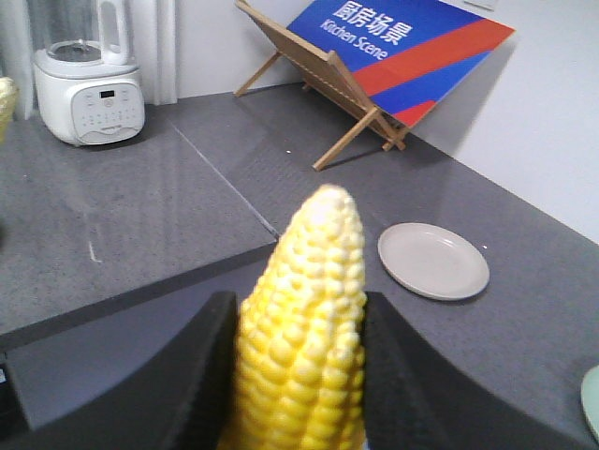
| the surface at 219,66 z-depth | 131.1 cm |
| sensor-to-surface at 239,39 distance | 129.9 cm |
| the surface at 297,14 observed depth | 135.8 cm |
| distance from camera to the surface at 251,298 | 11.5 cm |
| depth to the surface at 561,224 | 102.4 cm |
| distance from the surface at 251,298 to the surface at 297,14 | 138.1 cm |
| the surface at 28,85 distance from viewpoint | 106.6 cm |
